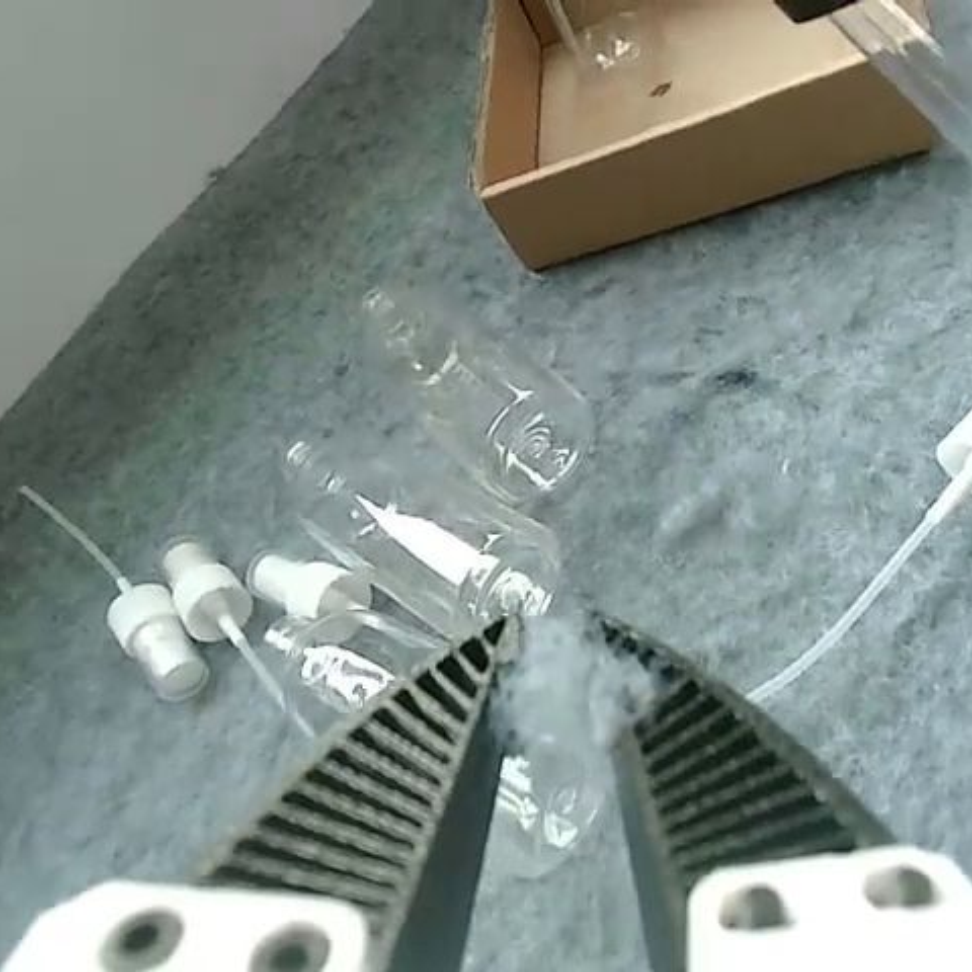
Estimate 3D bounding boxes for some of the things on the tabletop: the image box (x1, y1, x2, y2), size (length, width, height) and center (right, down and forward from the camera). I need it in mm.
1. white spray pump: [162, 539, 312, 735], [75, 22, 20], [-87, 45, 320] mm

